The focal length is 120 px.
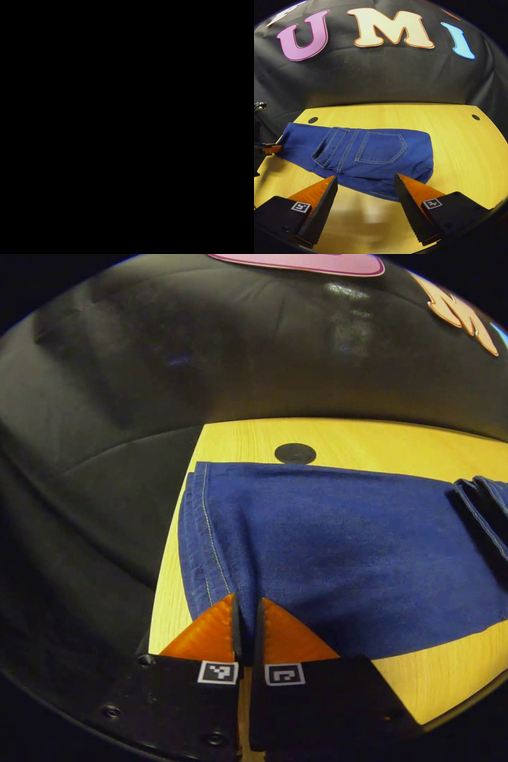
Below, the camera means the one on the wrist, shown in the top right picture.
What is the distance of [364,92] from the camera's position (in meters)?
0.57

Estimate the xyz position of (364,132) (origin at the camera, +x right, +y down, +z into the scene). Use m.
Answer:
(-0.053, 0.020, 0.365)

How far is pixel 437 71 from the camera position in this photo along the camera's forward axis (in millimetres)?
464

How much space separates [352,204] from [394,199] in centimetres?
10.3

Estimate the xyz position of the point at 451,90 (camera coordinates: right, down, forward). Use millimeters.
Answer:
(422, -241, 537)

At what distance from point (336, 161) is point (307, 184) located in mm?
130

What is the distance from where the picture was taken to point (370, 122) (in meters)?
0.48

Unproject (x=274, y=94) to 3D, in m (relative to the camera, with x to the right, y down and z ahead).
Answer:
(-0.722, -0.270, 0.482)

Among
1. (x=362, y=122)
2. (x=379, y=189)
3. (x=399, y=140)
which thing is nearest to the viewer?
(x=379, y=189)

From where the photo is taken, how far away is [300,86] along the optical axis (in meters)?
0.49

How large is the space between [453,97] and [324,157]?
2.448 ft

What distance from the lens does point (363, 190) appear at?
0.776ft

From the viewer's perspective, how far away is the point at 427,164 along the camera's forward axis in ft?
0.86

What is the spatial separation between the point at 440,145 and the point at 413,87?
1.173ft

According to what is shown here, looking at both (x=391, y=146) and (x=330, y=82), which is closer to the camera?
(x=391, y=146)

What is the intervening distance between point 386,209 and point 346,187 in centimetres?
12.4

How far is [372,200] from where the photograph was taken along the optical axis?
0.711ft

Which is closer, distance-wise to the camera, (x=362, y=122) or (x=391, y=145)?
(x=391, y=145)

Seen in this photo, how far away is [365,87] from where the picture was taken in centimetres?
54.4

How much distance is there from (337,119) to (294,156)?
0.28 meters

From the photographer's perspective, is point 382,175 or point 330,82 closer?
point 382,175

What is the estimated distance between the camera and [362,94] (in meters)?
0.57

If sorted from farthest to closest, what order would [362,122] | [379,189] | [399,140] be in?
[362,122] → [399,140] → [379,189]
